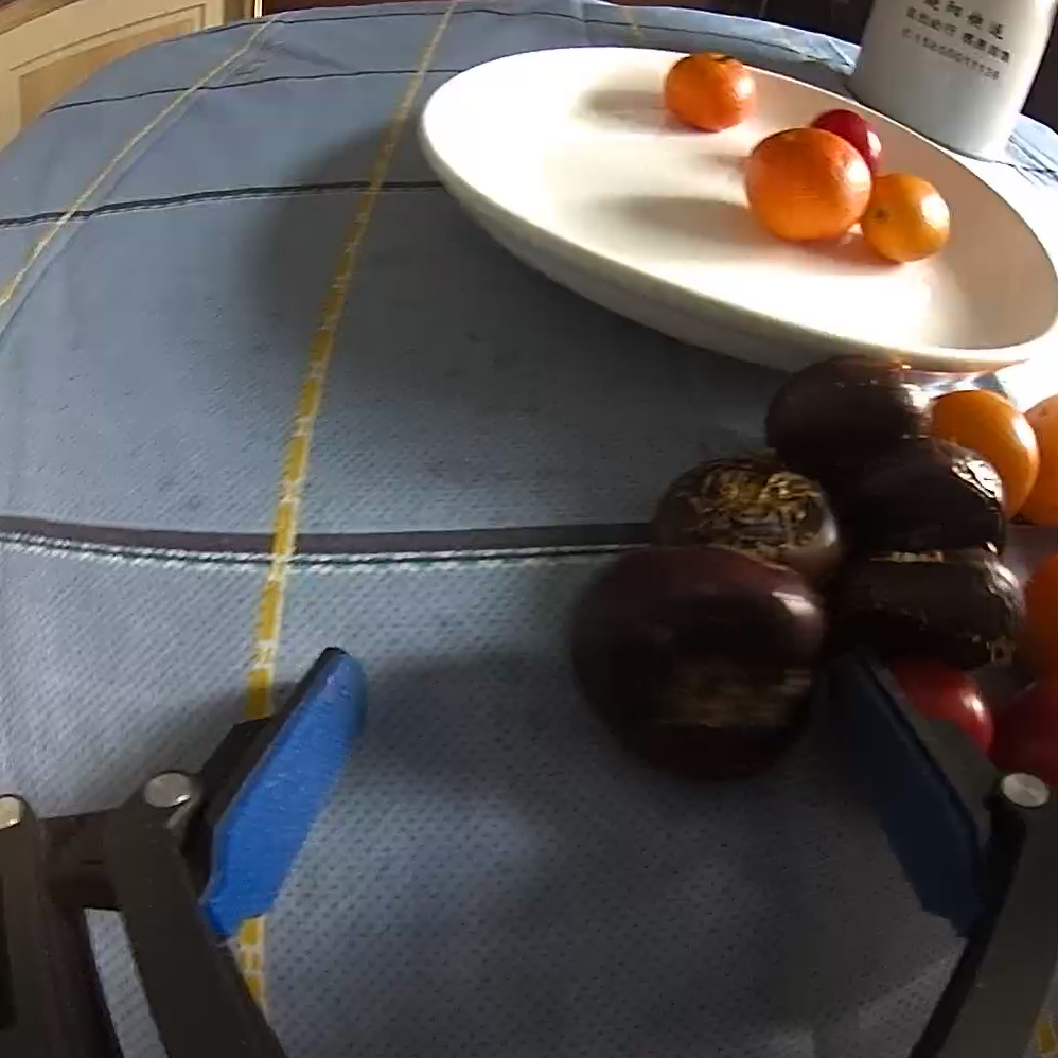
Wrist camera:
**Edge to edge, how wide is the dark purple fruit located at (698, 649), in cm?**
4.3 cm wide.

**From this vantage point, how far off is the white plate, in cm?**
25.0 cm or so.

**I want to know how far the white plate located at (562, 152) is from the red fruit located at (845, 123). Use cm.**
About 12.8 cm apart.

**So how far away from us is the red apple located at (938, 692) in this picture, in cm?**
The red apple located at (938, 692) sits about 10.4 cm away.

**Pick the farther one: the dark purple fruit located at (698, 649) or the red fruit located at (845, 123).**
Looks like the red fruit.

